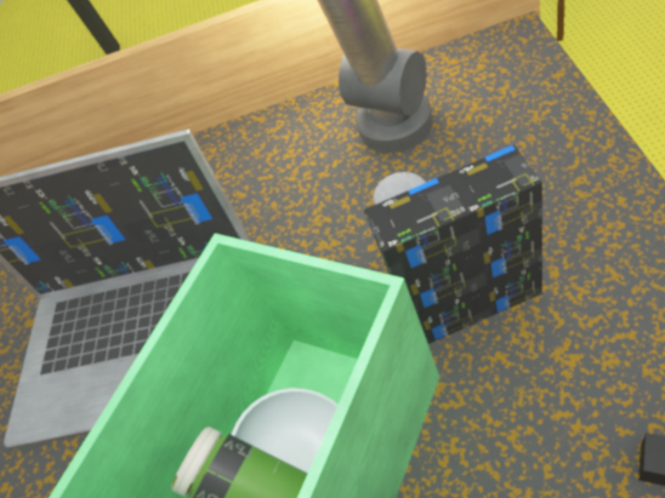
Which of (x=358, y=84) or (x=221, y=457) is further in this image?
(x=358, y=84)

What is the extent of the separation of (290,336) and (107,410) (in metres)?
0.269

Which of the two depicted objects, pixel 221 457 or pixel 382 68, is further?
pixel 382 68

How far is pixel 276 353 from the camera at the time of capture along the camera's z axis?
28.68 inches

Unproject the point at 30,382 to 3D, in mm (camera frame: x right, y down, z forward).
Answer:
(-392, 175, 830)

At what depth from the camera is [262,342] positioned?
69.7cm

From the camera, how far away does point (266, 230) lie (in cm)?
88.0

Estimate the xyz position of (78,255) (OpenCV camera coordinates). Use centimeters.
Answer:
(-34.0, 0.8, 85.1)

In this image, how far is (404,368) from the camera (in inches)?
21.99

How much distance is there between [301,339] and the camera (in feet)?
2.447

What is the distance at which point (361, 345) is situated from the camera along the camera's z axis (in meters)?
0.673

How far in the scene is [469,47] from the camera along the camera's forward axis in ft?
3.221

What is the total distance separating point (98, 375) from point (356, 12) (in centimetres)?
55.5

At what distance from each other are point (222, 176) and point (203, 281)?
0.417m

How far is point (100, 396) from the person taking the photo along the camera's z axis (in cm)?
78.6

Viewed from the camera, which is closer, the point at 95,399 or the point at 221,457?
the point at 221,457

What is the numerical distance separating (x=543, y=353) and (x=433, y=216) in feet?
0.767
